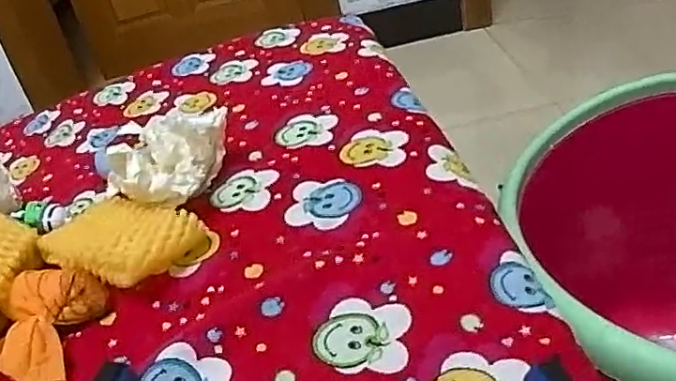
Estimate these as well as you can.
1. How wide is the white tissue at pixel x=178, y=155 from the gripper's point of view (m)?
Maybe 0.063m.
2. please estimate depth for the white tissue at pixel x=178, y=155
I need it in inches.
The white tissue at pixel x=178, y=155 sits about 11.6in away.
